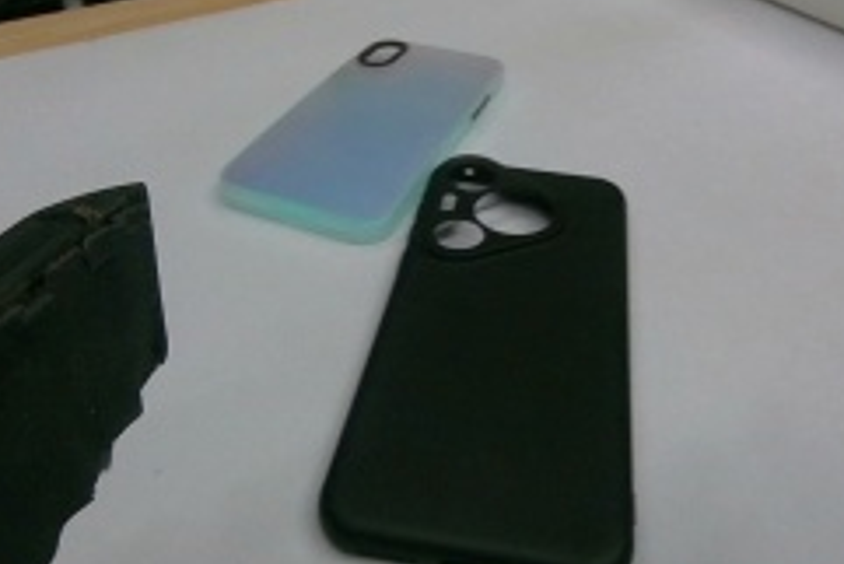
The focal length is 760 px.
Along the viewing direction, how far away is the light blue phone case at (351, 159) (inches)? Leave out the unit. 12.1
